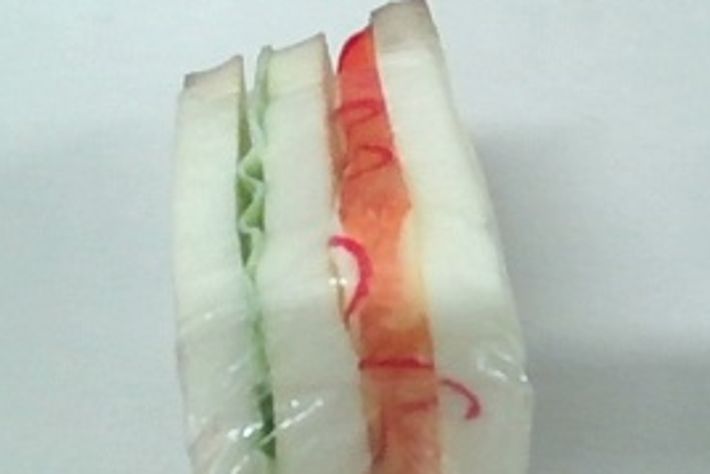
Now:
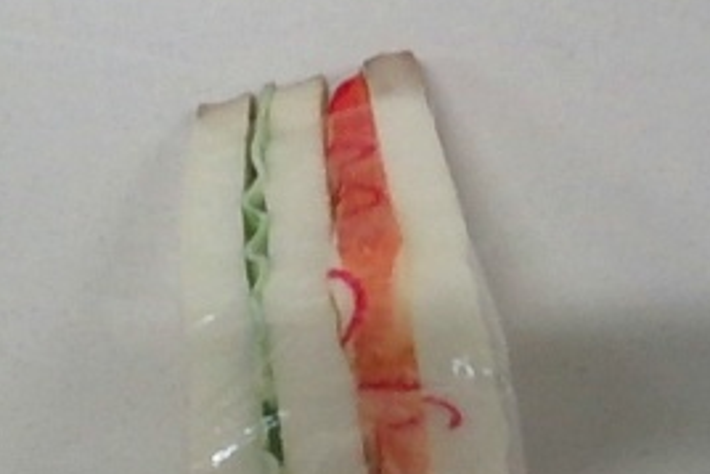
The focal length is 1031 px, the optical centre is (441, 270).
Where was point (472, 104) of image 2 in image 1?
[524, 160]
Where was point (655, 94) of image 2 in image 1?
[664, 165]
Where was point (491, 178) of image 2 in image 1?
[532, 217]
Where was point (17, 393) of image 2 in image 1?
[157, 343]
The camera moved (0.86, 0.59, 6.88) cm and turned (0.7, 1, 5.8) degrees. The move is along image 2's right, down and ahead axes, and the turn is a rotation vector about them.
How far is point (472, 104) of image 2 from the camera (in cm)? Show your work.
In image 1: (524, 160)
Lens distortion: small
Without the rotation = (524, 160) rotated by (-0.7, -1, -5.8) degrees = (495, 166)
Parallax in y = 166 - 104 = 62 px
Pixels from centre = 166 - 270 = -104 px
Depth = (focal length * move down - pixels from centre * move ahead) / parallax = (1031 * 0.59 - (-104) * 6.88) / 62 = (608.29 - (-715.52)) / 62 = 1323.81 / 62 = 21.4 cm
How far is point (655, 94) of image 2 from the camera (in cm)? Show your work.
In image 1: (664, 165)
Lens distortion: small
Without the rotation = (664, 165) rotated by (-0.7, -1, -5.8) degrees = (634, 157)
Parallax in y = 157 - 94 = 63 px
Pixels from centre = 157 - 270 = -113 px
Depth = (focal length * move down - pixels from centre * move ahead) / parallax = (1031 * 0.59 - (-113) * 6.88) / 63 = (608.29 - (-777.44)) / 63 = 1385.73 / 63 = 22.0 cm
